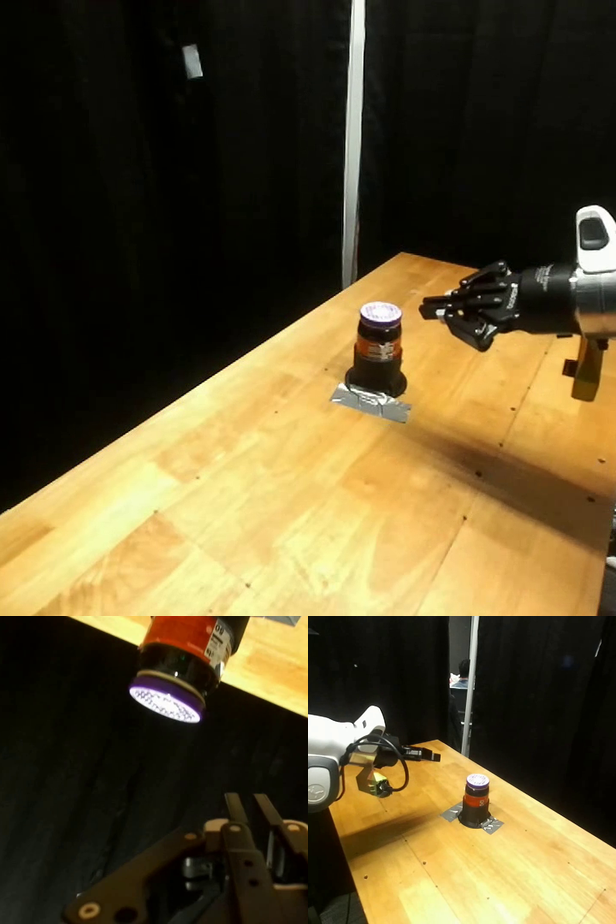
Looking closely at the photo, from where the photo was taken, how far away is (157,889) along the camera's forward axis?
102 millimetres

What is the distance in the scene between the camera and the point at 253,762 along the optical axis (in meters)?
0.837

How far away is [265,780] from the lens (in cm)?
82.9

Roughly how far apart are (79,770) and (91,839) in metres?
0.184

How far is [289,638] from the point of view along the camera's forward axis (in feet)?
1.106

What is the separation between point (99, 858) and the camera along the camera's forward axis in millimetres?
834

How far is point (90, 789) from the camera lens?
0.843 meters

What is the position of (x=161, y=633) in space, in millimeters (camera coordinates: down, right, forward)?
(-105, 6, 243)

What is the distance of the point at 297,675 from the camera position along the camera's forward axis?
41.2cm

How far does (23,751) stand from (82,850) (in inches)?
11.47

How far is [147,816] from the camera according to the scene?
2.732 ft

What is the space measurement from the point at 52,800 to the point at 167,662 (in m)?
0.665

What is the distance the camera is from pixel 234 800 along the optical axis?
0.156 metres

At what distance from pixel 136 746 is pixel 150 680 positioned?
0.603 m

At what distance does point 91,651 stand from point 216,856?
2.721ft

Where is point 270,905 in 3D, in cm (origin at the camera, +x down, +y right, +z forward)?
(3.4, 2.9, 7.5)

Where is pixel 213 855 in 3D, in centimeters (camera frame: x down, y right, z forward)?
(3.3, 2.3, 11.9)

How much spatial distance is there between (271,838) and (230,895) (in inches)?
2.04
